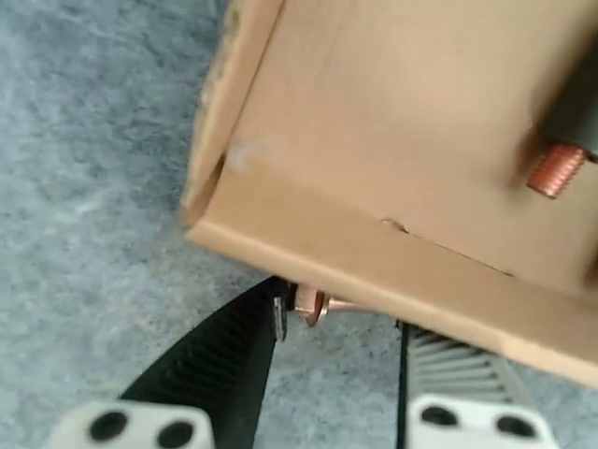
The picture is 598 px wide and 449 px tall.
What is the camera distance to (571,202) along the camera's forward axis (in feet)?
0.383

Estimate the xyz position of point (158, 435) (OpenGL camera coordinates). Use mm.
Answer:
(-24, -36, -72)

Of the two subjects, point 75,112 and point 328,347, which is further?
point 328,347

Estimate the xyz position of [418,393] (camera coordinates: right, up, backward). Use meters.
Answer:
(0.023, -0.032, -0.081)

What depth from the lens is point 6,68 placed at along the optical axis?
0.099 meters

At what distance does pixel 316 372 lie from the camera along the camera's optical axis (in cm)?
13.3

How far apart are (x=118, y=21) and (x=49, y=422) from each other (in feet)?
0.402

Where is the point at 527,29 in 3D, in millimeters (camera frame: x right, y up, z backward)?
(54, 46, -100)

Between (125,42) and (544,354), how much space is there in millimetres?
116

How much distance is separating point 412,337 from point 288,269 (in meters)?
0.038

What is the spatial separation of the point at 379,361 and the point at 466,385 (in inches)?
2.06

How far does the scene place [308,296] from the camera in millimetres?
120

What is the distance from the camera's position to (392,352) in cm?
13.1

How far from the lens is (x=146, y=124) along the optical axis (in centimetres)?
10.4

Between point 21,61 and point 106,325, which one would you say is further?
point 106,325

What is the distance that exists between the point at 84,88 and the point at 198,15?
0.106ft

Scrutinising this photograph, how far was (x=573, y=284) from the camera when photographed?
12.5 cm

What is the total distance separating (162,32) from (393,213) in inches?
2.86

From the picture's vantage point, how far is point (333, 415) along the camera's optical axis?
139 mm

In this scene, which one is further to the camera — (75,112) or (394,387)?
(394,387)

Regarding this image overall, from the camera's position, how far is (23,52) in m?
0.098
